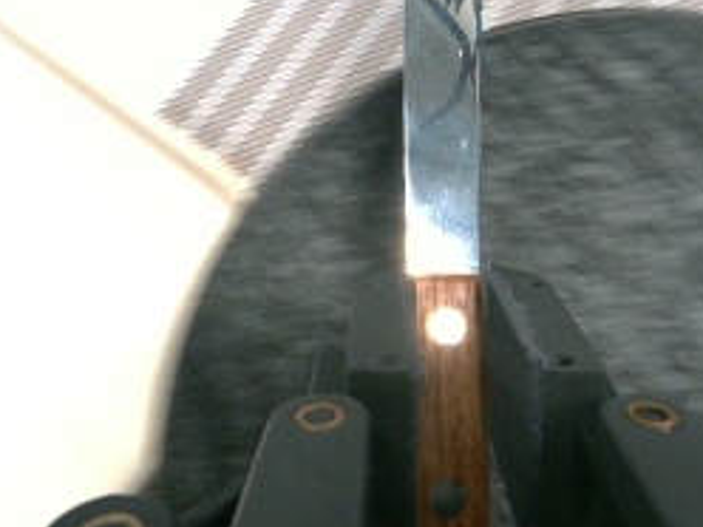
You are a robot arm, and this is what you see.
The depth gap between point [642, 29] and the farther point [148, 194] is three centimetres.
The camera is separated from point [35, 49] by nineteen centimetres.
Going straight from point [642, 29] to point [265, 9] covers eleven centimetres.
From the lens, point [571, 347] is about eight centimetres away.
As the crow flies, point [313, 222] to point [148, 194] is six centimetres.
